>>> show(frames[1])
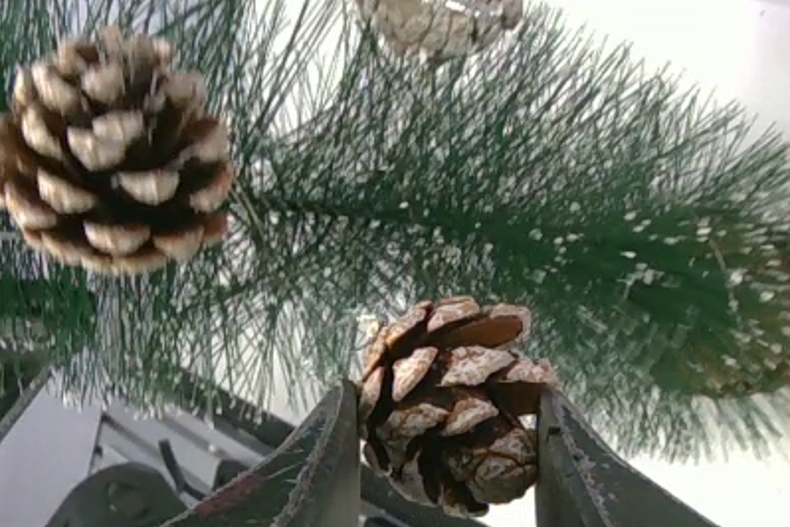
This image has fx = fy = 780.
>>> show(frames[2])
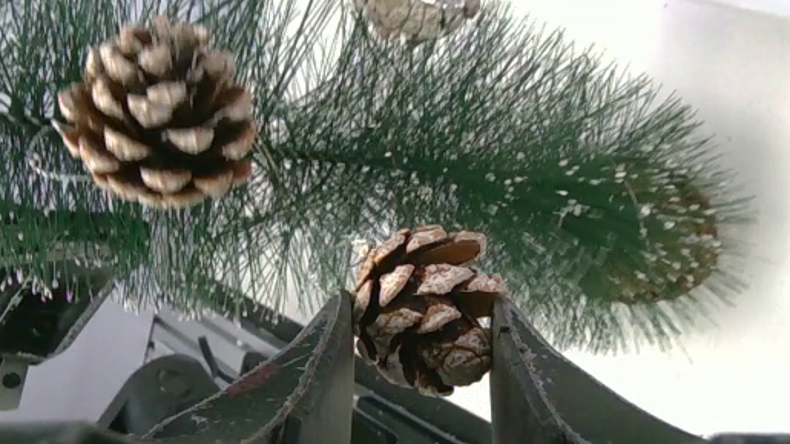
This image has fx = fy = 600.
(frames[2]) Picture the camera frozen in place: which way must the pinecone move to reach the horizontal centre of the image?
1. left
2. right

2

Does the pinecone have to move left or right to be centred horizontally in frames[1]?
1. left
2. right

2

